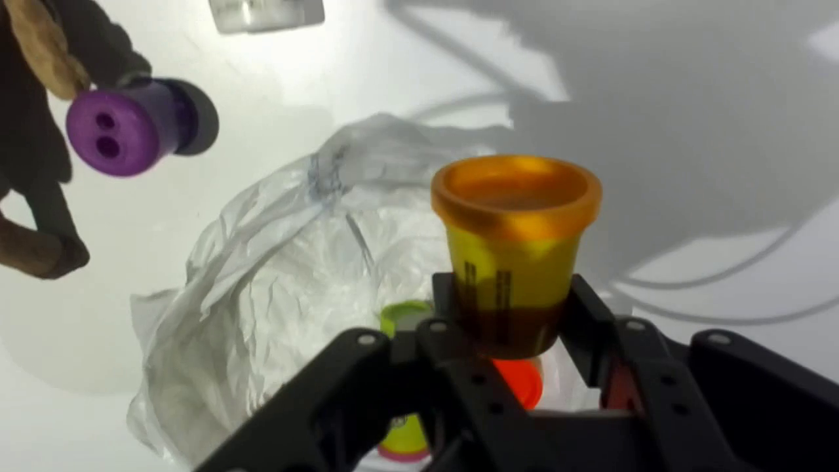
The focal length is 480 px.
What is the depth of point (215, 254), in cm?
27.2
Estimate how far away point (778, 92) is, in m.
0.297
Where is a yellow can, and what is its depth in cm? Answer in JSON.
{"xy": [518, 256], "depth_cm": 13.2}
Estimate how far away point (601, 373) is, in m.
0.135
